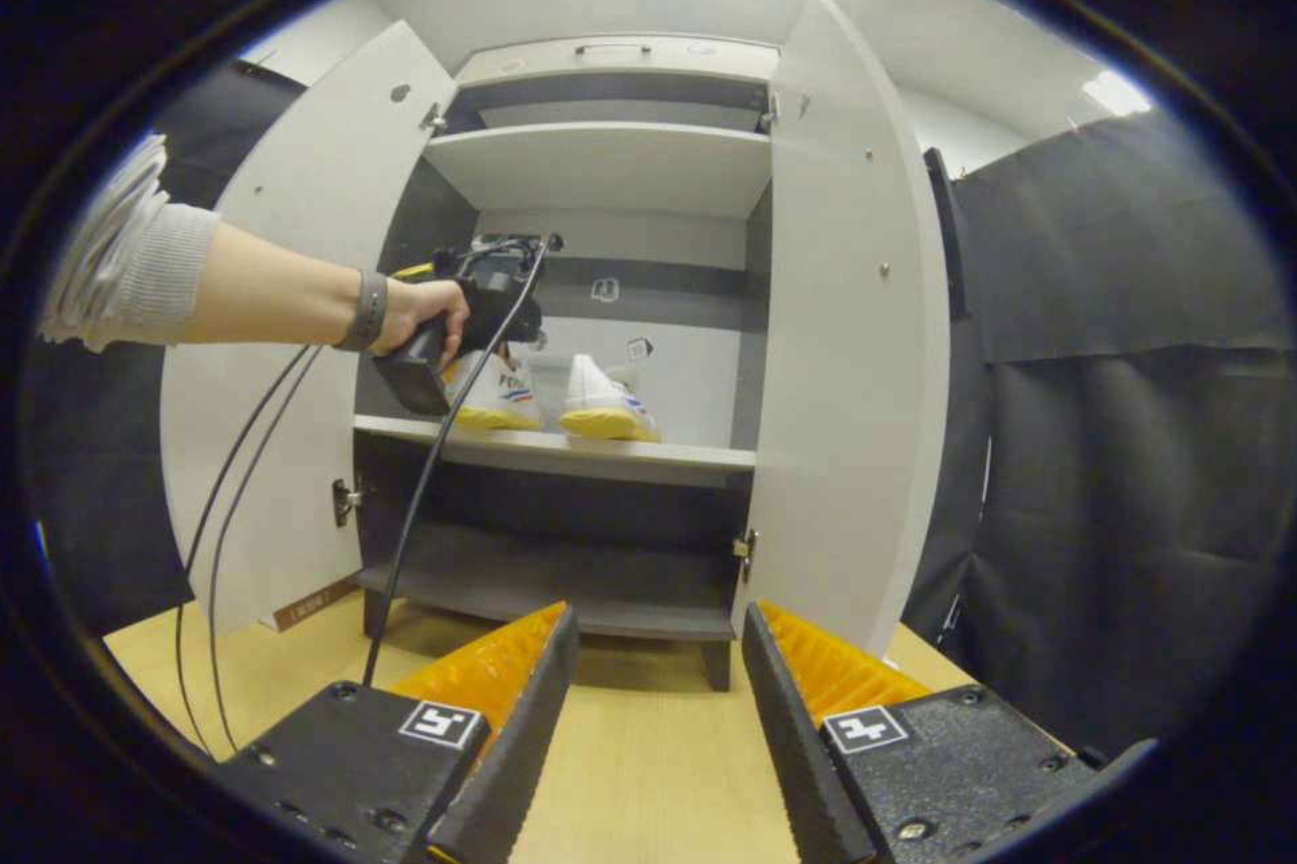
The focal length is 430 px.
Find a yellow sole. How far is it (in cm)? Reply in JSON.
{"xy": [606, 424], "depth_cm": 39.8}
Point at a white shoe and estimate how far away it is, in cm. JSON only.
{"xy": [499, 408], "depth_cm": 39.9}
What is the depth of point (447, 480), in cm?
66.8
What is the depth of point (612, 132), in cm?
42.1
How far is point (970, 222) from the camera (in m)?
0.882
